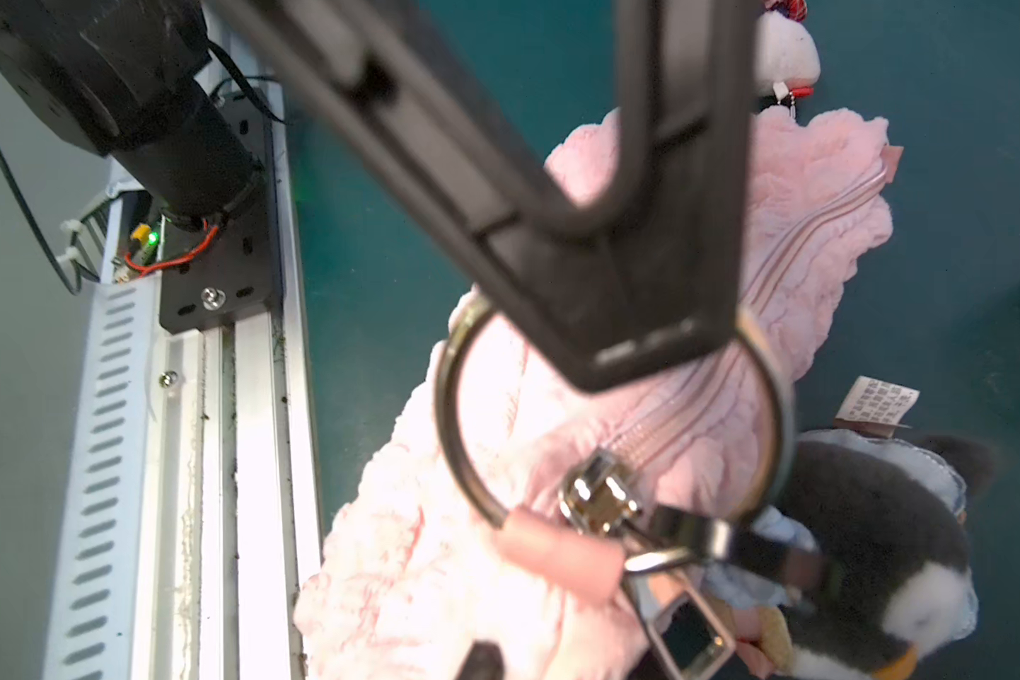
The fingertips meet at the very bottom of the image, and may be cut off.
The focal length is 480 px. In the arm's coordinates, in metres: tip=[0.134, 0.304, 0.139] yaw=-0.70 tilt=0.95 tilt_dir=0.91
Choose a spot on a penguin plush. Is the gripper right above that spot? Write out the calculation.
Penguin plush: pixel (878, 547)
Where the gripper would land: (568, 668)
Gap right in the picture ≈ 0.094 m
Gap up in the picture ≈ 0.031 m
Picture right, in the arm's axes = (cos(yaw), sin(yaw)) = (cos(-0.70), sin(-0.70)) = (0.765, -0.644)
Picture up, in the arm's axes = (-sin(yaw), cos(yaw)) = (0.644, 0.765)
Move = gap right × picture right + gap up × picture up = 0.094 × (0.765, -0.644) + 0.031 × (0.644, 0.765) = (0.092, -0.037) m
New position = tip + move = (0.134, 0.304) + (0.092, -0.037) = (0.226, 0.267) m
Length of the move = √(0.092² + (-0.037)²) = 0.099 m
Lined up (within 0.02 m)? 0.099 ≥ 0.02, so no
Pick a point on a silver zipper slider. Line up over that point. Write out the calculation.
Silver zipper slider: pixel (599, 494)
Where the gripper would land: (568, 668)
Gap right in the picture ≈ 0.006 m
Gap up in the picture ≈ 0.027 m
Picture right, in the arm's axes = (cos(yaw), sin(yaw)) = (cos(-0.70), sin(-0.70)) = (0.765, -0.644)
Picture up, in the arm's axes = (-sin(yaw), cos(yaw)) = (0.644, 0.765)
Move = gap right × picture right + gap up × picture up = 0.006 × (0.765, -0.644) + 0.027 × (0.644, 0.765) = (0.022, 0.017) m
New position = tip + move = (0.134, 0.304) + (0.022, 0.017) = (0.156, 0.321) m
Length of the move = √(0.022² + 0.017²) = 0.028 m
Lined up before moving (within 0.02 m)? 0.028 ≥ 0.02, so no
